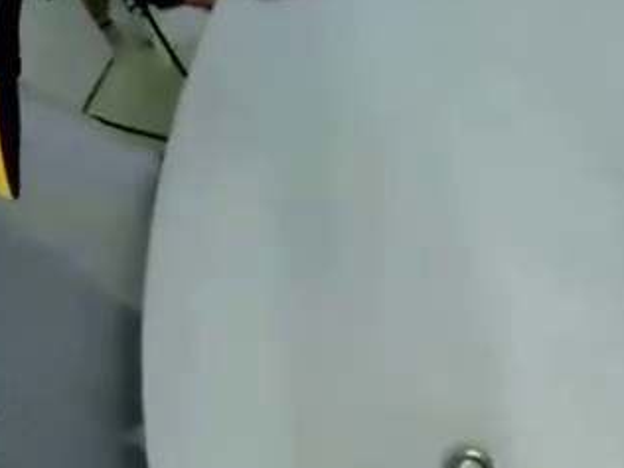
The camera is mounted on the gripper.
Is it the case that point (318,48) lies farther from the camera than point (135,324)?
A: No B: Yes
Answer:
B: Yes
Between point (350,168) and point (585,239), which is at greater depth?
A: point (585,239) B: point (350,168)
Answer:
B: point (350,168)
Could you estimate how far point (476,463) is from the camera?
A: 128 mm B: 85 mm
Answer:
A: 128 mm
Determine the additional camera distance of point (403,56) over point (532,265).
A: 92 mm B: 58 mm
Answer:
A: 92 mm
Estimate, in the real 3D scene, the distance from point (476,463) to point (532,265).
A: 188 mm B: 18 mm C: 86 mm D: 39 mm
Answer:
C: 86 mm
